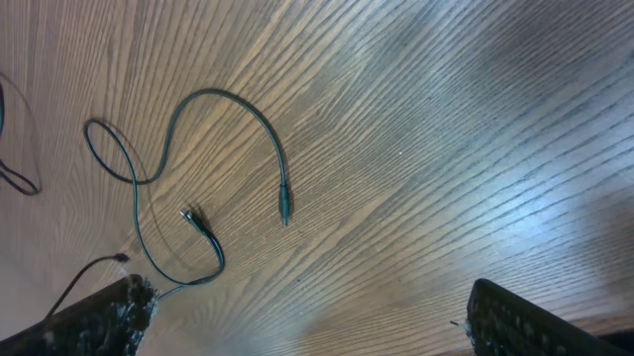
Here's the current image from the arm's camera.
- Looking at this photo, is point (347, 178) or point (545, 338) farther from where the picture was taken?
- Point (347, 178).
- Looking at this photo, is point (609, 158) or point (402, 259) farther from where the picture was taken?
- Point (402, 259).
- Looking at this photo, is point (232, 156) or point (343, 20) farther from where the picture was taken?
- Point (232, 156).
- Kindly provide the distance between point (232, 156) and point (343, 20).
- 17.3 centimeters.
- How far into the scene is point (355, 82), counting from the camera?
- 23.9 centimeters.
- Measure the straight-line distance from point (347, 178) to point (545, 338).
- 22.2 centimeters.
